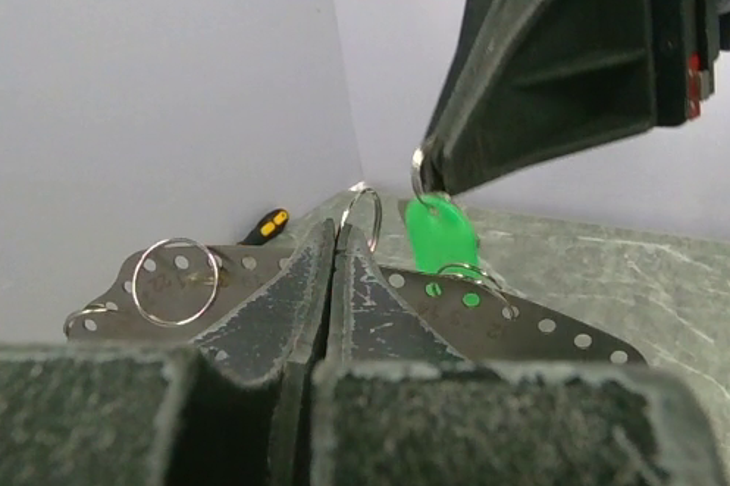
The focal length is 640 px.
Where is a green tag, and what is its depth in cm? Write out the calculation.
Position in the image: (439, 226)
Endpoints: (408, 239), (471, 226)
Span in pixels = sqrt((471 - 408)^2 + (239 - 226)^2) = 64 px
Real span: about 1.7 cm
Distance from the camera = focal length * real span / span in pixels = 640 * 1.7 / 64 = 17.0 cm
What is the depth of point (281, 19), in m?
0.89
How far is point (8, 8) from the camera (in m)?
0.60
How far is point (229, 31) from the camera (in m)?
0.82
